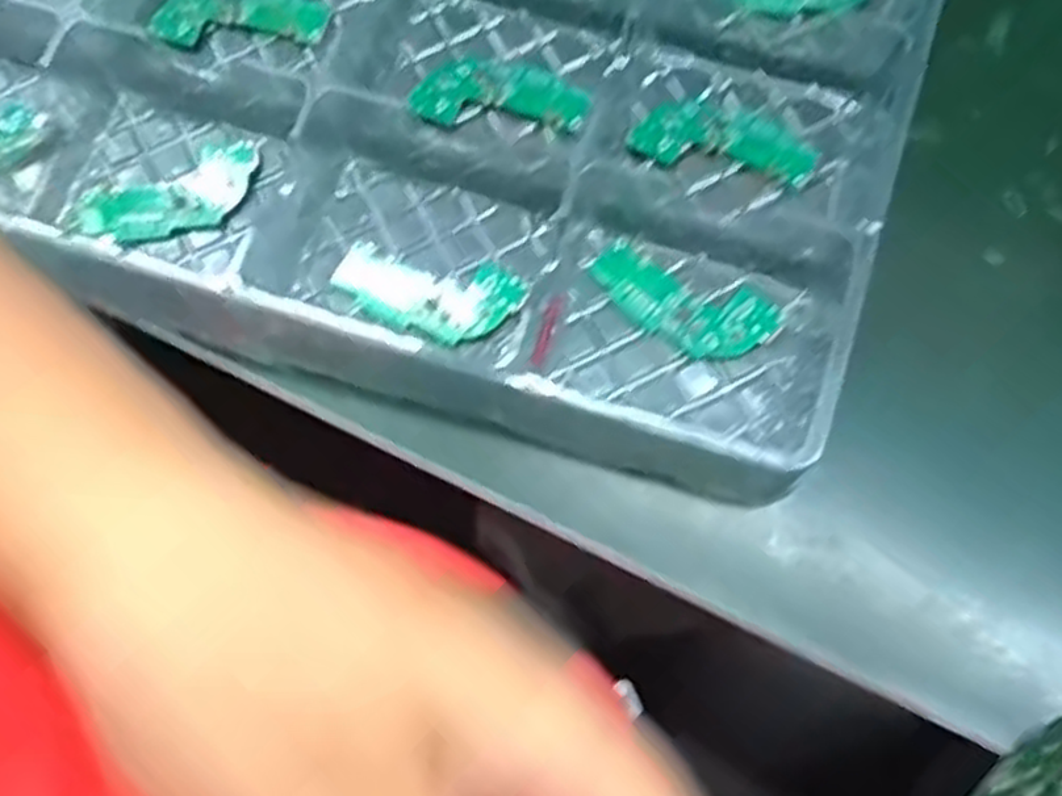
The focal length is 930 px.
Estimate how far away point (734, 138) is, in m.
0.323
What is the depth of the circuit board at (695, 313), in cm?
30.9
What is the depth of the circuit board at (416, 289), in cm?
31.5
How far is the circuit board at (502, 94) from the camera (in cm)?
33.3
